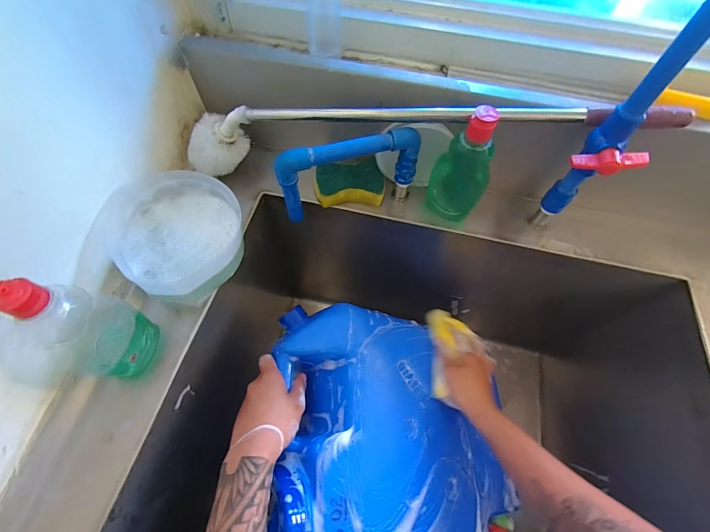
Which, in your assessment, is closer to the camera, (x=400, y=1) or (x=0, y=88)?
(x=0, y=88)

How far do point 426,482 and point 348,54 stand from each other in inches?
22.77

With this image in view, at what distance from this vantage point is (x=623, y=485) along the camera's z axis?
18.04 inches

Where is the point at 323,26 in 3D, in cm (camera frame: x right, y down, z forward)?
(-3.9, -29.3, 40.0)

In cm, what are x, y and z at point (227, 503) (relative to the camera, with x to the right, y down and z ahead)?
(-11.6, 21.5, 29.7)

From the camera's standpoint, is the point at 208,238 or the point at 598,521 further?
the point at 208,238

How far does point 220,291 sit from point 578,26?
56.4 centimetres

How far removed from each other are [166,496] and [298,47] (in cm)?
61.1

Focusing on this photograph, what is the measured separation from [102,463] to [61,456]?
48mm

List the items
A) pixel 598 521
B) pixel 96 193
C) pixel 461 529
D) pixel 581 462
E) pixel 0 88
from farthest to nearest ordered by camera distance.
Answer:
pixel 581 462
pixel 461 529
pixel 96 193
pixel 598 521
pixel 0 88

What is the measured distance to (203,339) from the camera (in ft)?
1.335

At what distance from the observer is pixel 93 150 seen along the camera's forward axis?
344mm

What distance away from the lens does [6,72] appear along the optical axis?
26.9cm

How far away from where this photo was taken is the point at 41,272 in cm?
30.8

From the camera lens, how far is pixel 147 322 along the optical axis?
0.365 meters

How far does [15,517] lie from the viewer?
0.296 metres

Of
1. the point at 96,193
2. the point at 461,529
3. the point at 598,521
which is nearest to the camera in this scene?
the point at 598,521

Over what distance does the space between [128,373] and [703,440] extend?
64.4cm

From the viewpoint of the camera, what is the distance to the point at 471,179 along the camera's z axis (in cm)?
40.5

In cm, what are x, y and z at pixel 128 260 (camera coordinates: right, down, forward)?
(-26.0, -0.7, 37.6)

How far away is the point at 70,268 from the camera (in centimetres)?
33.5

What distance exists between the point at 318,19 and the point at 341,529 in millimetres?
571

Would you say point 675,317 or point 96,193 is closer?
point 96,193
